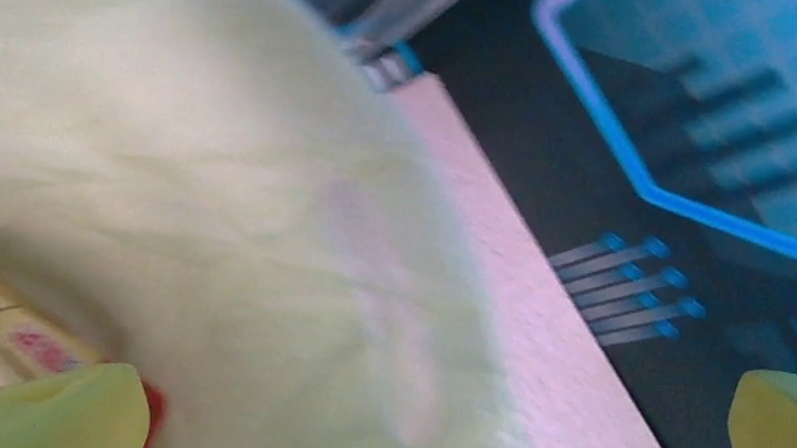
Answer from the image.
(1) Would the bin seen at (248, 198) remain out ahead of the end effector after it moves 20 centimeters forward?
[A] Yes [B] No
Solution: B
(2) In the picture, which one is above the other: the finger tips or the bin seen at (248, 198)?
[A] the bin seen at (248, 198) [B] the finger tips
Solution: A
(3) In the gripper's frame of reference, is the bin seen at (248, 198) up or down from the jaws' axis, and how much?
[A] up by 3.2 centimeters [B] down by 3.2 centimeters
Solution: B
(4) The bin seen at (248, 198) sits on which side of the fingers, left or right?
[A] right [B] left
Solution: B
